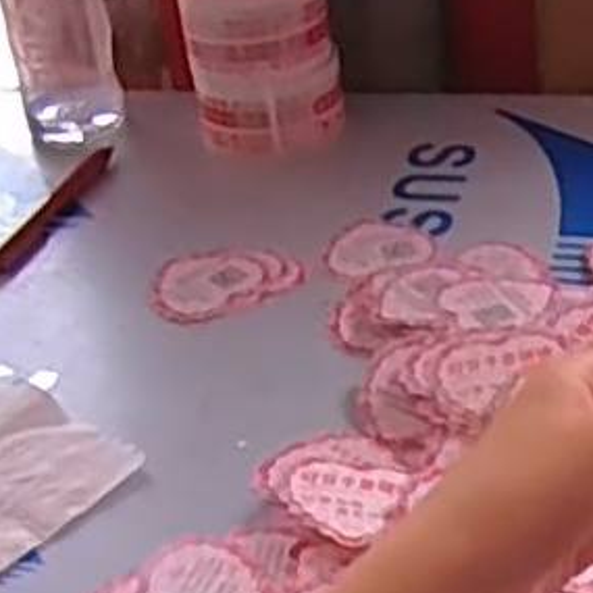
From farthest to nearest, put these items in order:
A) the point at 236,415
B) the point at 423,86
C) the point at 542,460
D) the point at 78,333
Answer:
the point at 423,86 > the point at 78,333 > the point at 236,415 > the point at 542,460

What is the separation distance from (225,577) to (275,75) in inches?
14.38

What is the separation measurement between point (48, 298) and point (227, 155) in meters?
0.18

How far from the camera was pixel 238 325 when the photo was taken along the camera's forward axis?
0.62m

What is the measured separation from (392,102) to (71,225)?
22.9 centimetres

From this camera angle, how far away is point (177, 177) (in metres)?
0.79

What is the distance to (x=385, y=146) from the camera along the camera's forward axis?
786 mm

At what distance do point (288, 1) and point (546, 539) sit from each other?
0.45 m

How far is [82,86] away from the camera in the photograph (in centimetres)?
82.9

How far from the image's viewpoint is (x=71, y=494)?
519mm

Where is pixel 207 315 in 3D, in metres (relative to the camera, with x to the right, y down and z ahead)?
(-0.043, 0.009, 0.628)

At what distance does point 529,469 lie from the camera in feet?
1.16

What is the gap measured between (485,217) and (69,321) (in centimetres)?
22.1

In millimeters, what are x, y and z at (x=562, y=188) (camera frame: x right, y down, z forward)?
(145, -59, 692)

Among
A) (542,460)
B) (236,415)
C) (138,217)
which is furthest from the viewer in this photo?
(138,217)

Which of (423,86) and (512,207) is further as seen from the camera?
(423,86)

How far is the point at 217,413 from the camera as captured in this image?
22.02 inches

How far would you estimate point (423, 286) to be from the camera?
60.9 centimetres

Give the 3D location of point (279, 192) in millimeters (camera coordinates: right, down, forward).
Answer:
(-10, -62, 768)

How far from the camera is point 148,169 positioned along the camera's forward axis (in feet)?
2.60

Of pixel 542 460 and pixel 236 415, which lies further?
pixel 236 415

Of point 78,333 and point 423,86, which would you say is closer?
point 78,333

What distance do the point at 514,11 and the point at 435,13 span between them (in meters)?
0.05
